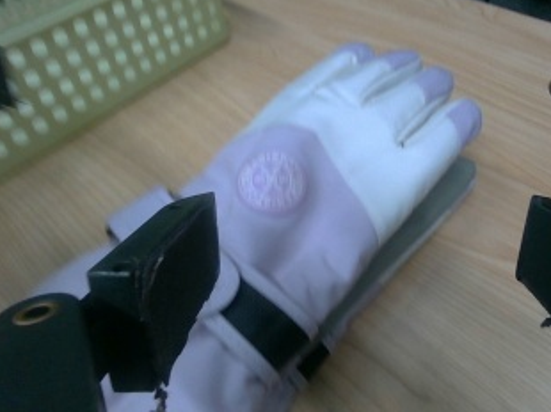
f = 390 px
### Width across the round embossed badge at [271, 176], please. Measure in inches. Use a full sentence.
The round embossed badge at [271, 176] measures 1.1 inches across.

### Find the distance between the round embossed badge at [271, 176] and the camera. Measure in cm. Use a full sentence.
In this image, the depth of the round embossed badge at [271, 176] is roughly 16.2 centimeters.

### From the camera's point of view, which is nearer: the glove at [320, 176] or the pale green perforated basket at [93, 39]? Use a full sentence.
Between the glove at [320, 176] and the pale green perforated basket at [93, 39], the one more in the foreground is the glove.

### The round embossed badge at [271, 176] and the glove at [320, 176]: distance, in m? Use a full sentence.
The distance from the round embossed badge at [271, 176] to the glove at [320, 176] is 0.023 meters.

